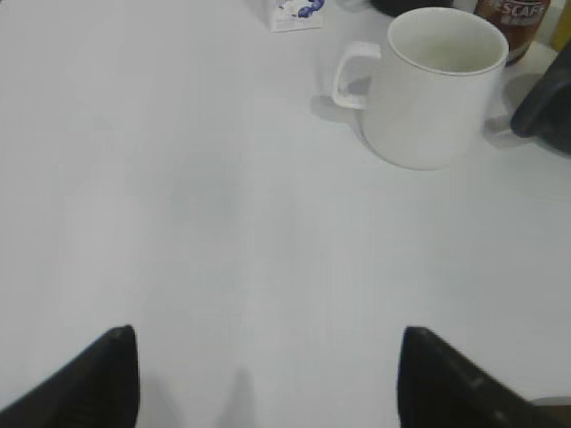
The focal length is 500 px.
> Does the bottle seen at (516,17) appear on the right-hand side relative to the gripper?
(A) No
(B) Yes
B
> Does the white cup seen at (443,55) appear on the right-hand side relative to the gripper?
(A) No
(B) Yes
B
> How far forward is the bottle seen at (516,17), measured from the fingertips along where the gripper points?
(A) 71.1 centimetres
(B) 36.3 centimetres
B
> What forward advance puts the fingertips level with the white cup?
(A) 20.3 centimetres
(B) 48.6 centimetres
(C) 31.4 centimetres
(D) 13.1 centimetres
C
> To aim straight at the white cup, how far up or down in the gripper frame should the gripper travel?
(A) down 5.7 centimetres
(B) up 5.7 centimetres
B
